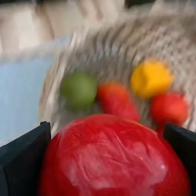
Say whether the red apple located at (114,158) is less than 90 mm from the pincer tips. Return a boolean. True
